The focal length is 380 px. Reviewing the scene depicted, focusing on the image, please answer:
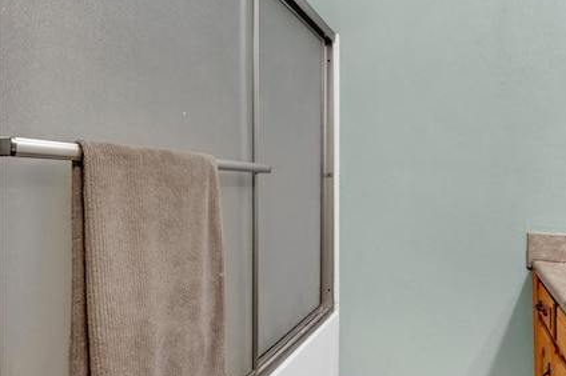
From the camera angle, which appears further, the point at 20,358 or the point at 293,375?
the point at 293,375

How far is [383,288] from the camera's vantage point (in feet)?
5.80

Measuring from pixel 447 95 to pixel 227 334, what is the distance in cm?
136

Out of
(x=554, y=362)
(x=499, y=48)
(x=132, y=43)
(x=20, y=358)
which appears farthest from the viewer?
(x=499, y=48)

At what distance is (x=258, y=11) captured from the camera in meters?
1.26

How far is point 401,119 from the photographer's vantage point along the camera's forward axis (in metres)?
1.76

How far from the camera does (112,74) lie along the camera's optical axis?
0.76 m

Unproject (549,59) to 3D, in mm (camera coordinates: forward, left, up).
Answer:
(1498, -1072, 515)

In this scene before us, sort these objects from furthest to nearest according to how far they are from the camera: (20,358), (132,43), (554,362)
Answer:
1. (554,362)
2. (132,43)
3. (20,358)

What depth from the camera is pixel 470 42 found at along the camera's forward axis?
1.64 metres

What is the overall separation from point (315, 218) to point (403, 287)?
0.52 meters

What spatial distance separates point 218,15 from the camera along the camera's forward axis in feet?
3.52

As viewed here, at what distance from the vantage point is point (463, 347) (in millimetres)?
1610

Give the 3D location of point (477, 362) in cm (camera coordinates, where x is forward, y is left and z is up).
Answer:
(159, -85, -77)

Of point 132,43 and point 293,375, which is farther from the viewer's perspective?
point 293,375

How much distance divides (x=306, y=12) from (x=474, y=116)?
0.84m

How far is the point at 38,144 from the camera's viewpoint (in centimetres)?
56

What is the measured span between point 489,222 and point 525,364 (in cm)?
62

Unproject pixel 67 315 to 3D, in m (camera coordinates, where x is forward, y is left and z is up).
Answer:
(0.66, 0.37, -0.22)

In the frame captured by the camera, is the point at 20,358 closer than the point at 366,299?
Yes

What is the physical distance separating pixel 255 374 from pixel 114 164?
82 centimetres

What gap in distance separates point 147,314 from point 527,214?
1.51 m

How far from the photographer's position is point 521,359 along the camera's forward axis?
1.53m
